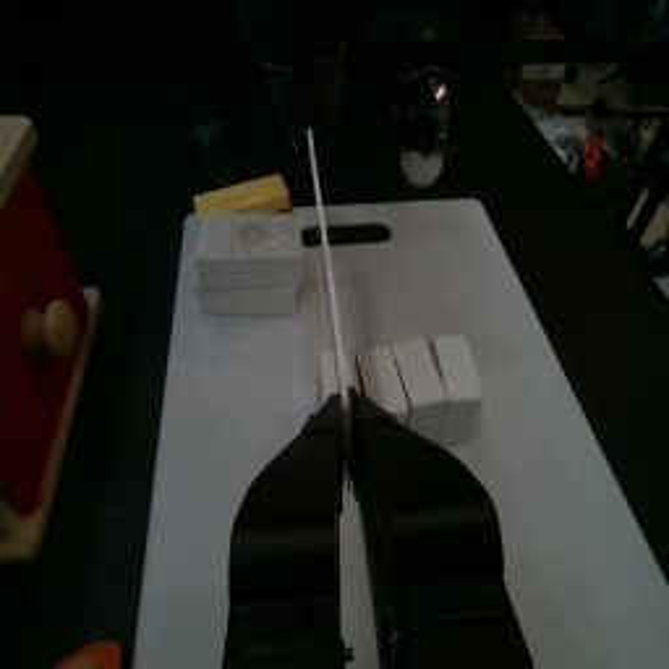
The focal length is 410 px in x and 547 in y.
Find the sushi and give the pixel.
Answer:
[398,382]

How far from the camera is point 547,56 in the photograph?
46.3 cm

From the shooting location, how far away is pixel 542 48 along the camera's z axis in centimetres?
46.2

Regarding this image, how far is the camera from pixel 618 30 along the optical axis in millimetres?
460

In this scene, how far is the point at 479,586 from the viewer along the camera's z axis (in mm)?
71
